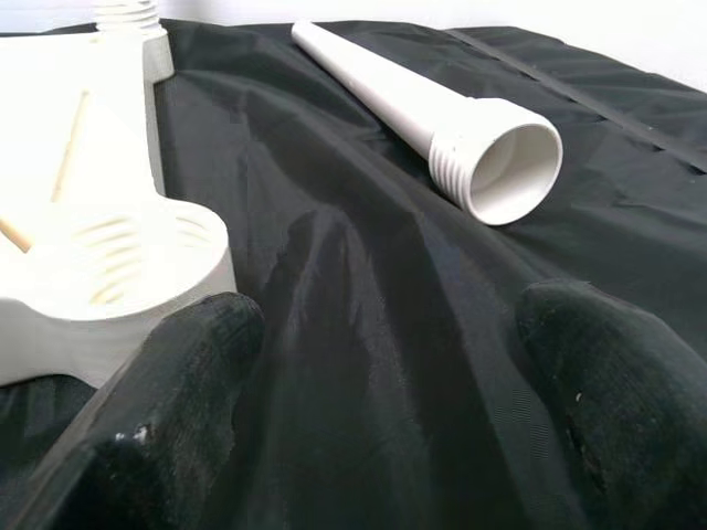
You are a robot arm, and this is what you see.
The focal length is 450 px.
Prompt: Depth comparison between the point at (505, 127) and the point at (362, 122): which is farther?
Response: The point at (362, 122)

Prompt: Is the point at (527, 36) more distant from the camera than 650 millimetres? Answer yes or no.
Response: No

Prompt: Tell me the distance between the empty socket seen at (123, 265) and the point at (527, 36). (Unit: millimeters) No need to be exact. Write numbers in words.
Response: Five hundred twenty-seven millimetres

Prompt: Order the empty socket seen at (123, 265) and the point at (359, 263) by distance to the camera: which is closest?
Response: The empty socket seen at (123, 265)

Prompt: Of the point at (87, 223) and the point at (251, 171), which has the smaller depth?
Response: The point at (87, 223)

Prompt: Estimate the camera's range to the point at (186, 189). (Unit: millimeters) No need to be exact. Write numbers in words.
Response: Two hundred ten millimetres

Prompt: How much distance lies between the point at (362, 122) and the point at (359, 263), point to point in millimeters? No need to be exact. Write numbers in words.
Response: One hundred fifty-four millimetres

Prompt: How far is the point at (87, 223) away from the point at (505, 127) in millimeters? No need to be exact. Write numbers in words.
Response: One hundred thirty-nine millimetres

